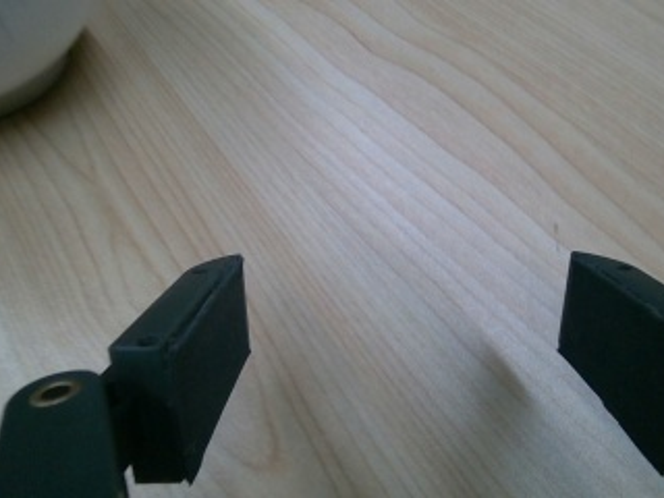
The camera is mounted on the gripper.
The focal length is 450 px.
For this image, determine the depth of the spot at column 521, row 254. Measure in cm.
The spot at column 521, row 254 has a depth from the camera of 12.9 centimeters.
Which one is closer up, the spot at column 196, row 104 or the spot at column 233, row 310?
Between the spot at column 196, row 104 and the spot at column 233, row 310, the one more in the foreground is the spot at column 233, row 310.
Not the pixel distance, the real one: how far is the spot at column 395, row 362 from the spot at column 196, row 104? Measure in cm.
Measured point to point, the spot at column 395, row 362 and the spot at column 196, row 104 are 11.1 centimeters apart.
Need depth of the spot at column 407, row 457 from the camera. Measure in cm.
In camera coordinates, the spot at column 407, row 457 has a depth of 10.6 centimeters.
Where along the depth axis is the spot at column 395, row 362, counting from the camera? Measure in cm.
The range from the camera to the spot at column 395, row 362 is 11.6 centimeters.
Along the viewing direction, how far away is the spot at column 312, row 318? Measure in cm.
In camera coordinates, the spot at column 312, row 318 has a depth of 12.3 centimeters.
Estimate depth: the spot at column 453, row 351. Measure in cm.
Along the camera's viewing axis, the spot at column 453, row 351 is 11.7 centimeters out.
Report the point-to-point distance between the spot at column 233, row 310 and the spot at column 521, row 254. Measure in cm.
Measured in 3D, the distance from the spot at column 233, row 310 to the spot at column 521, row 254 is 8.6 centimeters.
